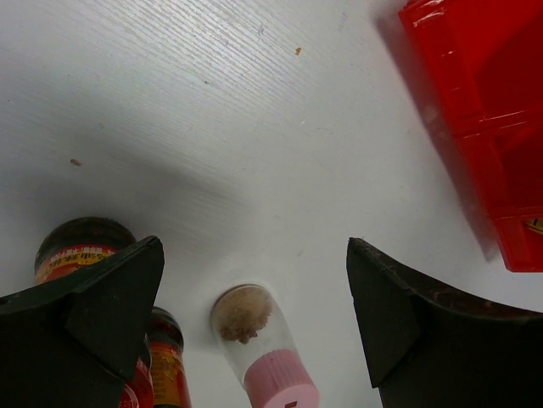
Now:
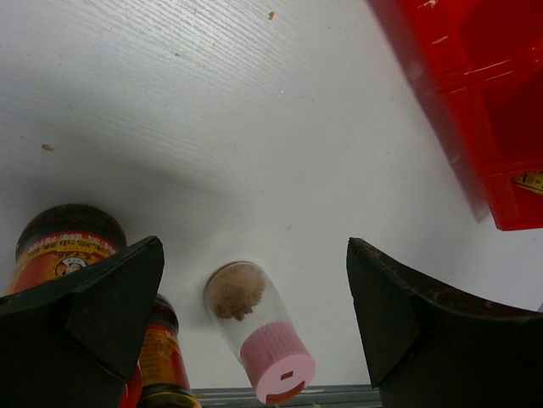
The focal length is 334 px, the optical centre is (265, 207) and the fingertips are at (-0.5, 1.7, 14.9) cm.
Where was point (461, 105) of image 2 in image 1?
[474, 149]
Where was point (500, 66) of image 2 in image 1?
[514, 116]
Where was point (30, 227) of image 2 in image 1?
[51, 237]
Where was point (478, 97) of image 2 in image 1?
[492, 143]
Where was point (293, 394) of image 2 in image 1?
out of view
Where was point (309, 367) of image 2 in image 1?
[313, 399]
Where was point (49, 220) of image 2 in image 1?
[71, 232]
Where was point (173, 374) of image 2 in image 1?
[177, 395]
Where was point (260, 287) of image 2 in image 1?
[267, 311]
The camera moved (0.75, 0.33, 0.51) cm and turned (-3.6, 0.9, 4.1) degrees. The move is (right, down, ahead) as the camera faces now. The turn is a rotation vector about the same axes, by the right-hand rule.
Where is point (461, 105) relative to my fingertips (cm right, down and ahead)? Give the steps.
In image 1: (474, 149)
Lens distortion: small
Corrected for the turn = (474, 149) rotated by (3.6, -0.9, -4.1) degrees = (464, 113)
Shift in y = 113 - 105 = 8 px, too small to triangulate
Estimated depth: about 28.9 cm
Right of the camera: about 17.3 cm
Down from the camera: about -8.9 cm
Offset = (right, down, depth) - fingertips = (17.3, -8.9, 28.9) - (-0.5, 1.7, 14.9) = (17.8, -10.6, 14.0) cm
Is that point where the fingertips would close? no
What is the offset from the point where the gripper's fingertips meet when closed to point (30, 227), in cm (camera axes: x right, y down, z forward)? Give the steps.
In image 1: (51, 237)
Lens distortion: small
Corrected for the turn = (51, 237) rotated by (3.6, -0.9, -4.1) degrees = (47, 232)
Shift in x = 47 - 30 = 17 px
Pixels from centre = 47 - 265 = -218 px
Depth = (focal length * move right - pixels from centre * move ahead) / shift = (334 * 0.75 - (-218) * 0.51) / 17 = (250.5 - (-111.18)) / 17 = 361.68 / 17 = 21.3 cm
Right of the camera: about -15.2 cm
Down from the camera: about 1.3 cm
Offset = (right, down, depth) - fingertips = (-15.2, 1.3, 21.3) - (-0.5, 1.7, 14.9) = (-14.7, -0.4, 6.4) cm
Is that point where the fingertips would close? no
